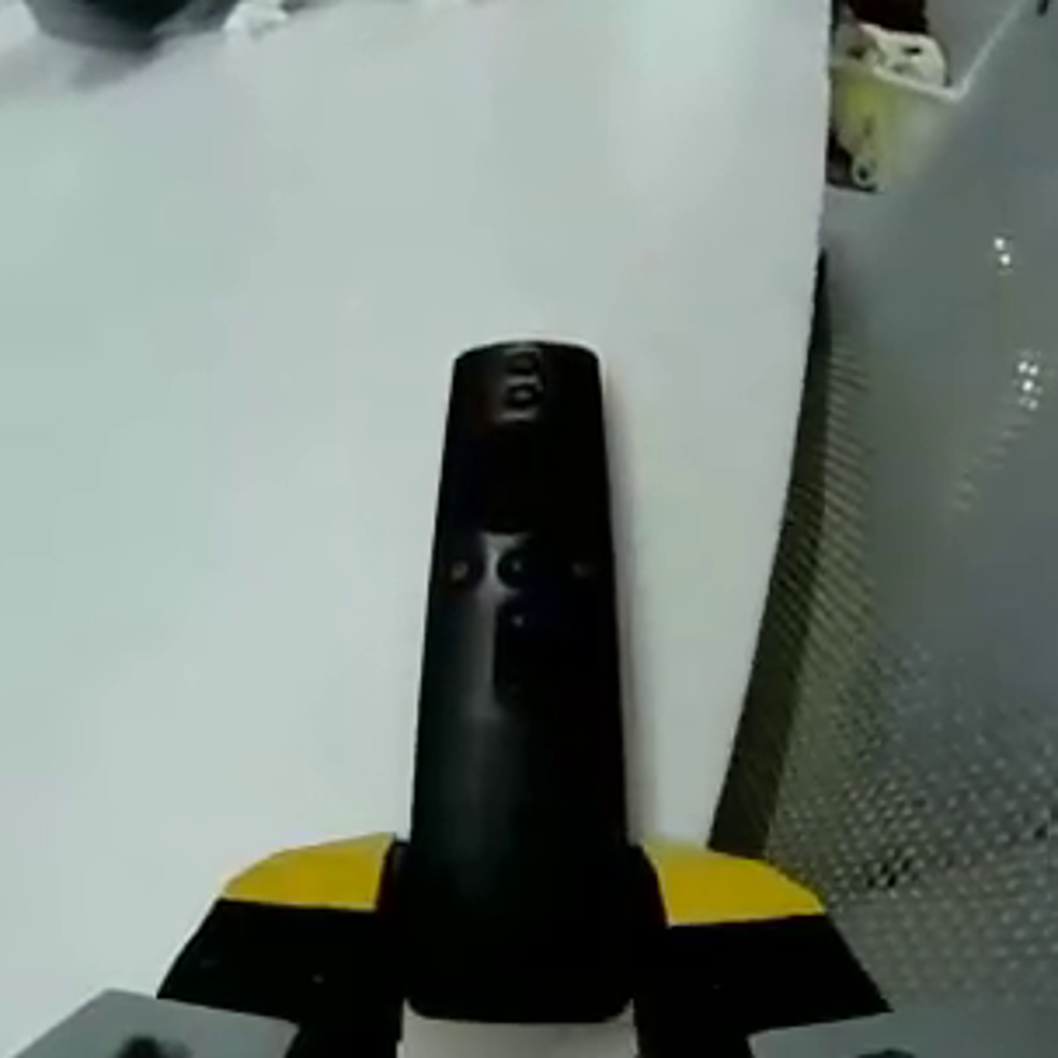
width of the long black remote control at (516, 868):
3.3 centimetres
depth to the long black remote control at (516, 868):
9.7 centimetres
